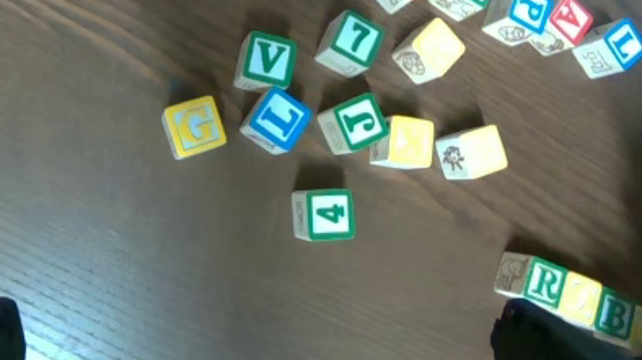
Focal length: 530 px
[request] I need to line up with the yellow cube at (579, 298). How far sideways? A rough figure will do.
[reply] 222 millimeters to the right
[request] What's the along-axis gap between the gripper tips and the yellow cube at (579, 298)? A rough figure will do.
[reply] 205 millimeters
